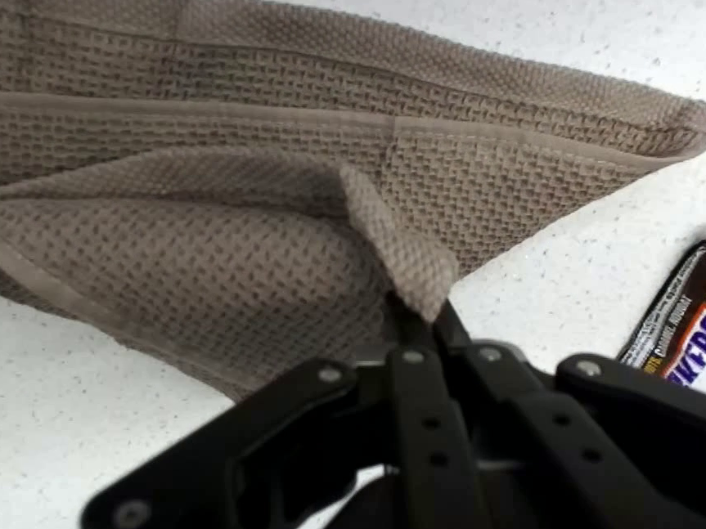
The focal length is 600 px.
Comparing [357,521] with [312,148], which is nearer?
[357,521]

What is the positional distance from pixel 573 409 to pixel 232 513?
0.189 feet

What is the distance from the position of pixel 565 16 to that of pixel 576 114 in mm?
42

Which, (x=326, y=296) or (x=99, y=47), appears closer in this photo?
(x=326, y=296)

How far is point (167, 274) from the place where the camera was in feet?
0.593

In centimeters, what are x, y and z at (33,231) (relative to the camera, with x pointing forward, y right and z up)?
(18.3, -10.1, 1.0)

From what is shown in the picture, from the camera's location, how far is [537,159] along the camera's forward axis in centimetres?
25.9

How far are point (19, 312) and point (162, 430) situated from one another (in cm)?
10.1

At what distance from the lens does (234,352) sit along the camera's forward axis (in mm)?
191

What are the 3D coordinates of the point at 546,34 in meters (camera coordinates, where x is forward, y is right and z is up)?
(0.251, 0.078, 0.094)

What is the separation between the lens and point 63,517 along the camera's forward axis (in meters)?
0.341

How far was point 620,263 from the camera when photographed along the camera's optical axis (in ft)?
1.049

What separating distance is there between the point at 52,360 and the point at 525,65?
25.7 centimetres

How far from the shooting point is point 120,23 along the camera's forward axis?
21.3 centimetres

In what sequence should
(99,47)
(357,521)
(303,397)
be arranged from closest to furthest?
1. (357,521)
2. (303,397)
3. (99,47)

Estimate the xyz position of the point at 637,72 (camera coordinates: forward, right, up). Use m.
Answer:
(0.267, 0.122, 0.083)

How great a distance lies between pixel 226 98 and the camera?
23.4 cm

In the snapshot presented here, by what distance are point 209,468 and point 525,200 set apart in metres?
0.211

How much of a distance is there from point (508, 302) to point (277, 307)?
0.567 ft

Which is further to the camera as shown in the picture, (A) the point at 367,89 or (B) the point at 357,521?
(A) the point at 367,89

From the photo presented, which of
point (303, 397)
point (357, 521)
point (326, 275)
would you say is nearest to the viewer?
point (357, 521)

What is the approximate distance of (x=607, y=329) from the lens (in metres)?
0.342

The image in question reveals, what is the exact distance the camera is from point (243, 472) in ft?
0.312
